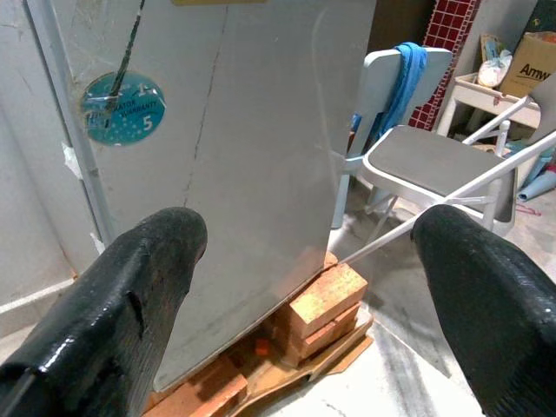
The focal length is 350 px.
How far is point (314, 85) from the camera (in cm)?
49.1
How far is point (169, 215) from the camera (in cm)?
8.7
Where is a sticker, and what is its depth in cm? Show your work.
Position in the image: (122, 121)
Opposite edges: (82, 111), (165, 106)
Size in pixels = √((165 - 82)² + (111 - 106)²) = 83 px
Real size ≈ 7.3 cm
Depth = focal length × real size / size in pixels = 350 × 7.3 / 83 = 30.8 cm
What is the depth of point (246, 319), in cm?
66.8
